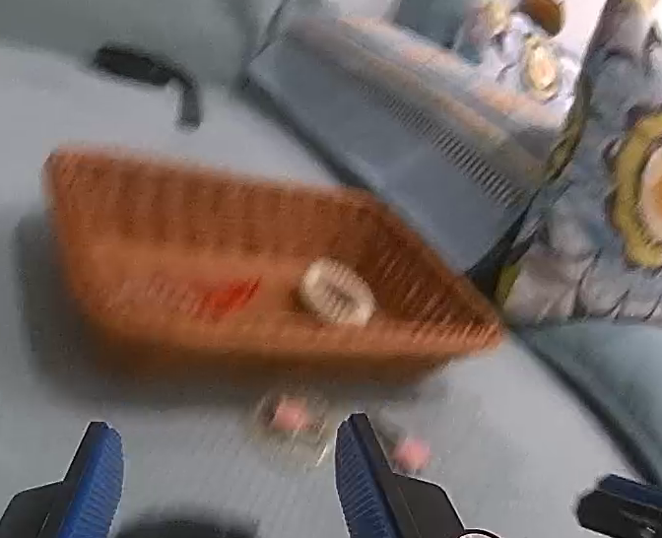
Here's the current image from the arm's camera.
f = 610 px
Comparing the point at 61,23 with the point at 82,408, the nearer to the camera is the point at 82,408.
As the crow flies, the point at 260,17 to the point at 295,151 is 41.3 cm.
The scene depth at the point at 564,324 is 61.7 cm.
The distance between the lens and the point at 620,338 is 59.8 cm.
Seen from the camera, the point at 260,17 lies at a depth of 116.2 cm.
